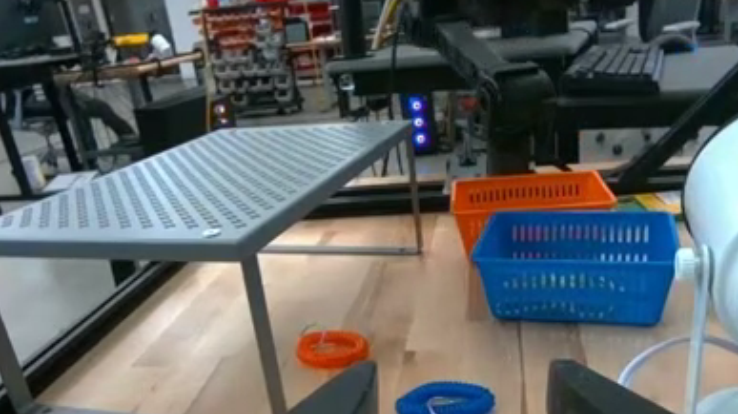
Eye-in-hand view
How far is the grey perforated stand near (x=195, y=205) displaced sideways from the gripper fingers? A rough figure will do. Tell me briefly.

Measured left/right from the fingertips, the grey perforated stand near (x=195, y=205) sits 6 in left.

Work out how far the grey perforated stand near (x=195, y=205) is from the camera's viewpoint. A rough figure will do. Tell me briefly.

Along the camera's viewing axis, the grey perforated stand near (x=195, y=205) is 16 in out.

